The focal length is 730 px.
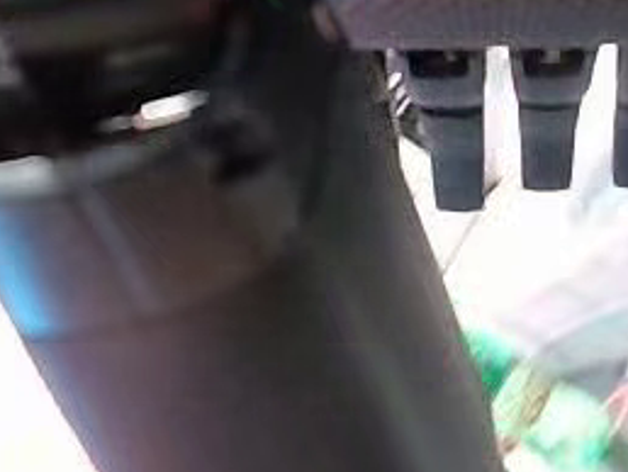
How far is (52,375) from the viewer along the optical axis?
0.064 metres

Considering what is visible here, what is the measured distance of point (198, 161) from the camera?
5.2 centimetres

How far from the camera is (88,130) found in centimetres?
5.9

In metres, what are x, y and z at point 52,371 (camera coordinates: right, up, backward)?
(-0.020, -0.011, -0.064)

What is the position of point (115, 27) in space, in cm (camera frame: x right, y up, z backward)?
(-1.3, 1.4, -5.3)

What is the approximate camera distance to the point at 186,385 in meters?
0.062

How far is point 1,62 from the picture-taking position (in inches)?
2.27

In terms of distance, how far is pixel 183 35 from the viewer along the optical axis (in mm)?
53

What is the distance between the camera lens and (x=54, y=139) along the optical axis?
6.0 centimetres

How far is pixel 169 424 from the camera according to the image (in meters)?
0.064

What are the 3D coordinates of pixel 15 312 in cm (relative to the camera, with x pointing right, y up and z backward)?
(-2.2, -0.6, -6.3)

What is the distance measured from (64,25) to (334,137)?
0.062 feet

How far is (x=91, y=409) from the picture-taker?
0.065m
